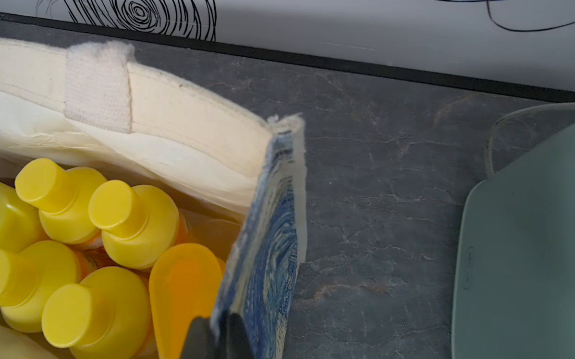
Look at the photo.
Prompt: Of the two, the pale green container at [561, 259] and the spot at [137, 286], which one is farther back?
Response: That would be the pale green container at [561, 259].

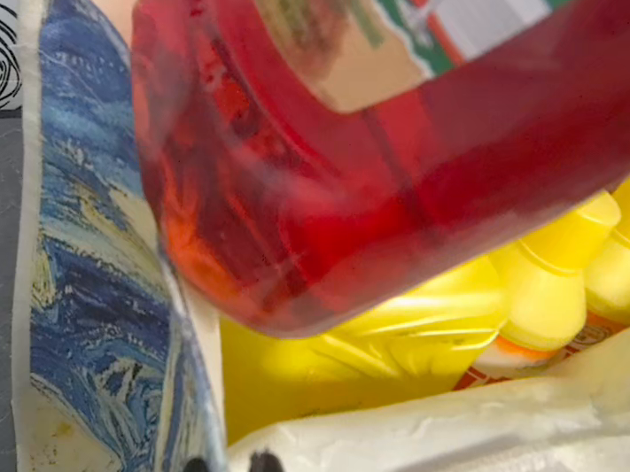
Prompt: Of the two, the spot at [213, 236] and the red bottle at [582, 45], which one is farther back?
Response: That would be the spot at [213, 236].

